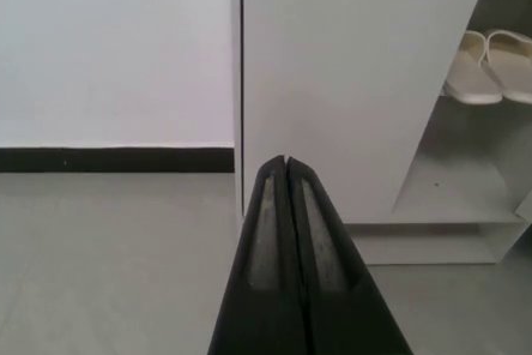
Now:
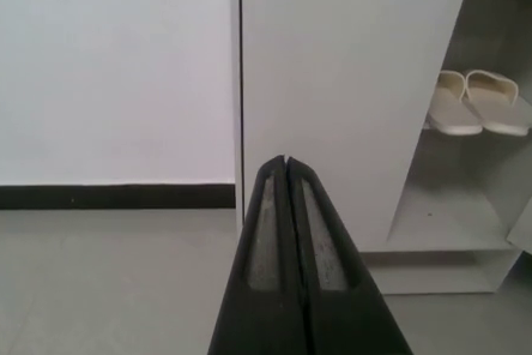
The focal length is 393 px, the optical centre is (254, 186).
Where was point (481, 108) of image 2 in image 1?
[501, 74]
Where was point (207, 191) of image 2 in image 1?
[205, 154]
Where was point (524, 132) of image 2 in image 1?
out of view
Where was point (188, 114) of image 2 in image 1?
[184, 74]
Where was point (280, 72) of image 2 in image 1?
[286, 34]
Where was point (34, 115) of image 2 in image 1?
[18, 73]
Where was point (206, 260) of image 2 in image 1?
[204, 227]
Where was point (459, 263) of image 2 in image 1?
[463, 233]
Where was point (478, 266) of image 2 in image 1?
[482, 237]
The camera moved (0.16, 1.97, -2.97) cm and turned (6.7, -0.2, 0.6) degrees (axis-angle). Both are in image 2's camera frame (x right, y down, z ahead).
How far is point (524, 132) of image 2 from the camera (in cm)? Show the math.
In image 1: out of view, so can't triangulate
Estimated depth ~ 46.3 cm
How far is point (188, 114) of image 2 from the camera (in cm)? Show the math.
In image 1: (184, 74)
Lens distortion: small
Corrected for the turn = (184, 74) rotated by (-6.7, 0.2, -0.6) degrees = (186, 123)
Disparity in y = 123 - 114 = 9 px, too small to triangulate
Estimated depth ~ 66.6 cm
